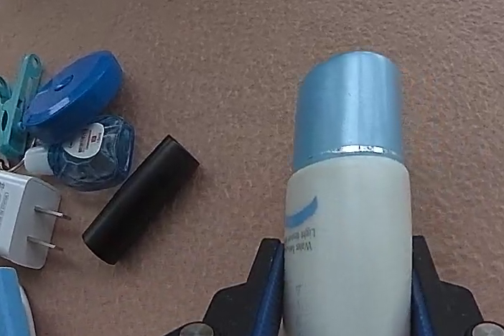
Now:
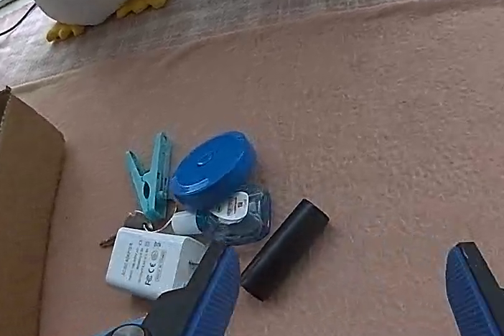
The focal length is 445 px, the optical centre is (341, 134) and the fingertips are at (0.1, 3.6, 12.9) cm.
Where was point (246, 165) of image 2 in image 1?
[108, 91]
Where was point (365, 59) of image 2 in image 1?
out of view
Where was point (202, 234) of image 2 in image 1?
[53, 175]
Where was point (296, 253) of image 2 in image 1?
[154, 205]
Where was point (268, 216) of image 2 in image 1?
[128, 156]
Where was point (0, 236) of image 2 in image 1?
out of view
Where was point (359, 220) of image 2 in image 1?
[238, 167]
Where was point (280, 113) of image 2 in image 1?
[161, 33]
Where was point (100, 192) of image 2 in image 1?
out of view
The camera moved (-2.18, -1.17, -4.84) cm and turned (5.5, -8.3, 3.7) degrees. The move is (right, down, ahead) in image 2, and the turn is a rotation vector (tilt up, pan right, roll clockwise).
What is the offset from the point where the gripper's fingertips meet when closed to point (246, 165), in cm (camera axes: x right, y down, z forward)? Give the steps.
In image 1: (108, 91)
Lens distortion: too large to triangulate
Depth ~ 21.6 cm
Right of the camera = (x - centre x) * depth / focal length = (246 - 341) * 21.6 / 445 = -4.6 cm
Down from the camera = (y - centre y) * depth / focal length = (165 - 134) * 21.6 / 445 = 1.5 cm
Offset = (right, down, depth) - fingertips = (-4.6, 1.5, 21.6) - (0.1, 3.6, 12.9) = (-4.7, -2.1, 8.7) cm
Is that point where the fingertips would close? no
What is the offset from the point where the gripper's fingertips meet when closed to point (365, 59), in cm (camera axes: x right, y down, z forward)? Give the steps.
In image 1: out of view, so can't triangulate
Depth ~ 25.5 cm
Right of the camera = (x - centre x) * depth / focal length = (365 - 341) * 25.5 / 445 = 1.4 cm
Down from the camera = (y - centre y) * depth / focal length = (59 - 134) * 25.5 / 445 = -4.3 cm
Offset = (right, down, depth) - fingertips = (1.4, -4.3, 25.5) - (0.1, 3.6, 12.9) = (1.3, -7.9, 12.6) cm
Is that point where the fingertips would close? no
